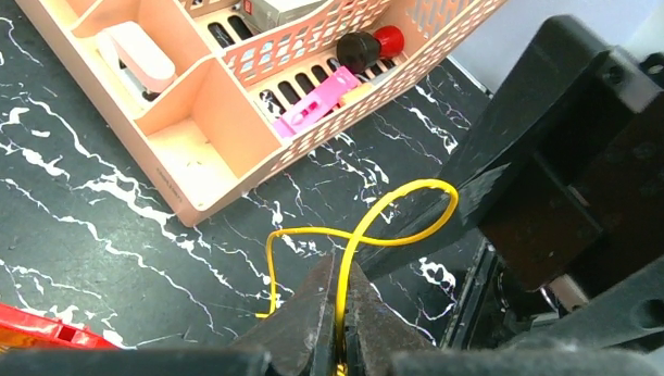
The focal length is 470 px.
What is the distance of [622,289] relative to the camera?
132mm

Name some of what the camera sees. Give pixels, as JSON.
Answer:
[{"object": "thin yellow cable", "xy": [404, 230]}]

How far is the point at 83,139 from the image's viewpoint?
0.362m

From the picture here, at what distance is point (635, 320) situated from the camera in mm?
128

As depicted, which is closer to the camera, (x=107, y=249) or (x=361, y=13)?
(x=107, y=249)

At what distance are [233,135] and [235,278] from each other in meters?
0.114

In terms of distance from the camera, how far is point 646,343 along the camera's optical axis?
0.425 feet

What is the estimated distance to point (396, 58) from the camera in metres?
0.551

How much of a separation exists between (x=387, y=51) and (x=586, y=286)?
39.3 cm

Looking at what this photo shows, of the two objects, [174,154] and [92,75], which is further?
[174,154]

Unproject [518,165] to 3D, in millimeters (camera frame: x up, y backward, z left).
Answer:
(9, -182, -73)

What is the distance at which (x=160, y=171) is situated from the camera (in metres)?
0.348

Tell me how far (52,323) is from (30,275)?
9.0 centimetres

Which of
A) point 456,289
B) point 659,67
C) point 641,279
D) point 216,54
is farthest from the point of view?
point 456,289

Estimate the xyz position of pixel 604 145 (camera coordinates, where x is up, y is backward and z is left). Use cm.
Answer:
(1.5, -16.1, -9.5)

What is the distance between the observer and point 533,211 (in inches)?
7.28

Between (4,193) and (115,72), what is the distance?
0.114 meters

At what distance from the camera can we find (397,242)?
17.3cm
